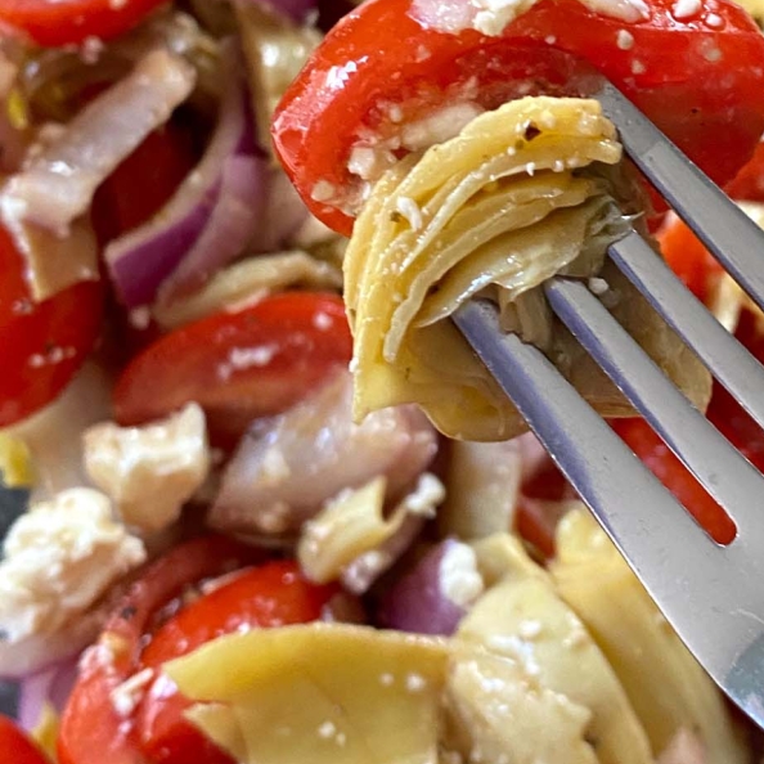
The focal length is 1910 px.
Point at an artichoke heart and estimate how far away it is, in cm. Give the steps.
Pixel: (498, 248)
Opposite edges: (359, 418), (606, 118)
Size in the image = √((606 - 359)² + (418 - 118)²) = 389 px
True size ≈ 2.5 cm
Distance from the camera = focal length × true size / size in the image = 1910 × 2.5 / 389 = 12.3 cm
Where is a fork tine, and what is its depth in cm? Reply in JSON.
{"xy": [759, 265], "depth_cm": 12.1}
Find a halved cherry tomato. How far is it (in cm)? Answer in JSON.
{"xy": [512, 64], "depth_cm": 12.5}
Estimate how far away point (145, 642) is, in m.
0.178
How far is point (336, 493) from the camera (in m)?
0.185
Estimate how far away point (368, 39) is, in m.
0.122
